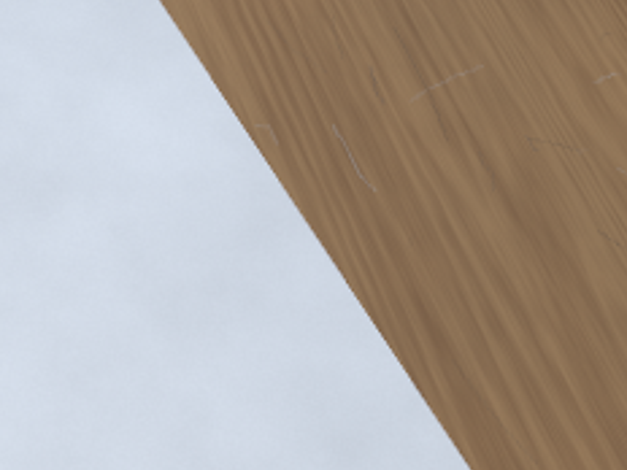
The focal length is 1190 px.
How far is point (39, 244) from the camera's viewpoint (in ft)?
0.899

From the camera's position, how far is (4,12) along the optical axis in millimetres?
305

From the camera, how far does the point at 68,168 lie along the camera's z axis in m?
0.287

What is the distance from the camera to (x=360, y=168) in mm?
318

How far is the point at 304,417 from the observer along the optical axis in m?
0.274

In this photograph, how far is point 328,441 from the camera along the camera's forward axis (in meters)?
0.272

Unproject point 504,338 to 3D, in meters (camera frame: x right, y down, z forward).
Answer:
(0.048, 0.026, 0.304)

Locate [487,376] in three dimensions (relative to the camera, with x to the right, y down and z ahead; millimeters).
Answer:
(43, 35, 297)

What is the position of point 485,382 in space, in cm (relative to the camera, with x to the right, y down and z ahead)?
(4.2, 3.6, 29.6)

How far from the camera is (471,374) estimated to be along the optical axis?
296mm

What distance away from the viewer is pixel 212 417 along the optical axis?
10.47 inches

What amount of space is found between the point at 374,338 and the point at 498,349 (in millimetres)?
34

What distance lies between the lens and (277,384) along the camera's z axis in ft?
0.904
